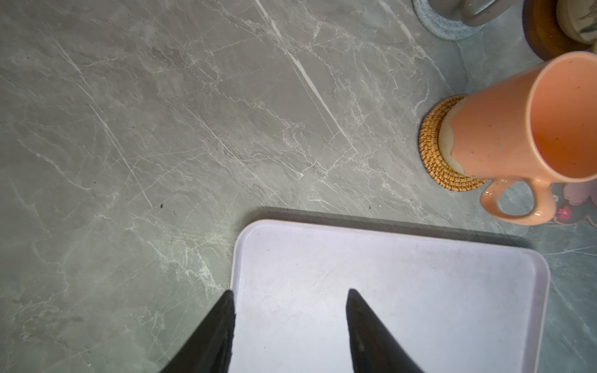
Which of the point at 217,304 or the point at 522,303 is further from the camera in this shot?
the point at 522,303

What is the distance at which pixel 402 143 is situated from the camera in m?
0.249

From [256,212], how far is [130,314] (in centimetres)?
17.3

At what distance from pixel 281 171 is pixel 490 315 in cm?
31.1

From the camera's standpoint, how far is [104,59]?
22.1 centimetres

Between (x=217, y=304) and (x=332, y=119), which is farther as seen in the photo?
(x=332, y=119)

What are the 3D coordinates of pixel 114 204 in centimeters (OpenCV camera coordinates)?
(-19.2, 2.2, 22.6)

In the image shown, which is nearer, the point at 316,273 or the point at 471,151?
the point at 471,151

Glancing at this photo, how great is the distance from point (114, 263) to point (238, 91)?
22.2 cm

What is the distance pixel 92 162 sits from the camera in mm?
223

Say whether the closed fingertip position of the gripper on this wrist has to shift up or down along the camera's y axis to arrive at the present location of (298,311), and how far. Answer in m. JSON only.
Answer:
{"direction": "down", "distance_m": 0.089}

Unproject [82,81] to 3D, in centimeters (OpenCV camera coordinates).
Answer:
(-22.1, -10.1, 22.0)

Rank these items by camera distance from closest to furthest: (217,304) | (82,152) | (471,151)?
1. (217,304)
2. (471,151)
3. (82,152)

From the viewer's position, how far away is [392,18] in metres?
0.243

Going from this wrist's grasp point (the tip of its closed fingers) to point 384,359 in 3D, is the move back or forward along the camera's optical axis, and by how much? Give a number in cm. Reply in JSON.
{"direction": "back", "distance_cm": 3.5}

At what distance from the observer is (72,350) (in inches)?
8.97

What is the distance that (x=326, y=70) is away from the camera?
0.239 meters

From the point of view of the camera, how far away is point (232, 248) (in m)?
0.237

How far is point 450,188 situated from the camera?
0.250m

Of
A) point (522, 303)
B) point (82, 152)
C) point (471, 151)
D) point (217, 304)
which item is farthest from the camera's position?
point (522, 303)

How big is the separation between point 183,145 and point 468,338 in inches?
15.97

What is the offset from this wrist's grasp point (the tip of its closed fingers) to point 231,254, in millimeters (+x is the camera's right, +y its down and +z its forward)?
(-69, 25, 142)

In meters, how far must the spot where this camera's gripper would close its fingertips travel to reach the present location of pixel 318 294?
0.167

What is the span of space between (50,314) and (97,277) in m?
0.060

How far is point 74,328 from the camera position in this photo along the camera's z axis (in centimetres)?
22.7

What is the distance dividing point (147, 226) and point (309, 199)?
0.181 m

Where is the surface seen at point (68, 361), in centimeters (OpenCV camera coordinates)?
(-24.4, 18.3, 22.8)
